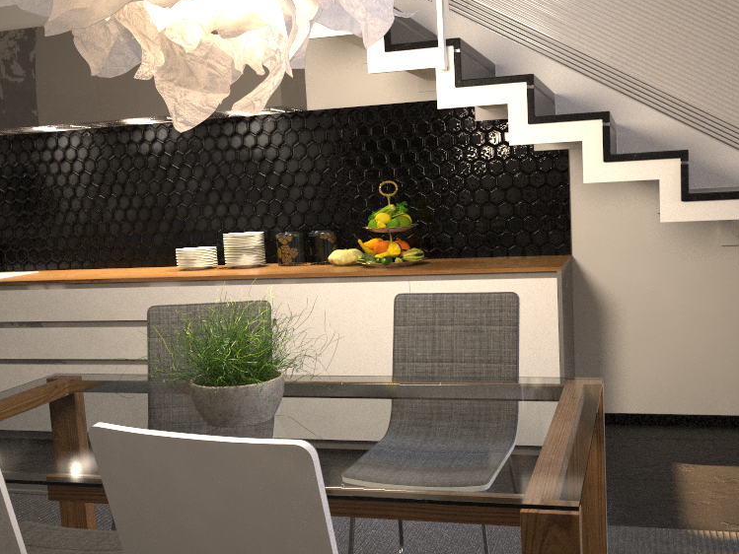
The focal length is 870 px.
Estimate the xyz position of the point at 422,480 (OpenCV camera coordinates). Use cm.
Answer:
(10, 39, 167)

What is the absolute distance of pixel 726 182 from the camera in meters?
4.18

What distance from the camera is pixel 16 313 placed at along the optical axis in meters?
4.74

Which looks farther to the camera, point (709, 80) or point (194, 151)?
point (194, 151)

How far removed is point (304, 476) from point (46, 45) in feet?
13.7

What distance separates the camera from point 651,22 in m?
3.32

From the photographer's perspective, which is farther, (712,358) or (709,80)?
(712,358)

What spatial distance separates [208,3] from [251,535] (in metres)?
1.20

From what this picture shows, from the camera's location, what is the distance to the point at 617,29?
336 cm

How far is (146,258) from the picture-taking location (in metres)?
5.15

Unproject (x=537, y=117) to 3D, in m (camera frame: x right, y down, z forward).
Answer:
(0.68, -0.64, 3.53)

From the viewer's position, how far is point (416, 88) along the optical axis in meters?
4.58

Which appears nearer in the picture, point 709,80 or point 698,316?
point 709,80

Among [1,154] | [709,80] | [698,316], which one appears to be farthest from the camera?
[1,154]

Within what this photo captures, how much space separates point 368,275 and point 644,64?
1549mm

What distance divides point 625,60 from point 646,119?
97cm

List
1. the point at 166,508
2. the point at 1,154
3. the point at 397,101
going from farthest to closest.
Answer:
the point at 1,154
the point at 397,101
the point at 166,508

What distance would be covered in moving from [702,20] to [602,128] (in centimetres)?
53

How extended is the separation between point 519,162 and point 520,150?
0.20 ft

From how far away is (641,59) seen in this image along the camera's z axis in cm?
335

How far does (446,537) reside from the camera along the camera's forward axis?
3138mm

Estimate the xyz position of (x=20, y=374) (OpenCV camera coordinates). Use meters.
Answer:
(-1.89, 0.53, 4.78)

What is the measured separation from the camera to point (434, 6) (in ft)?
14.8
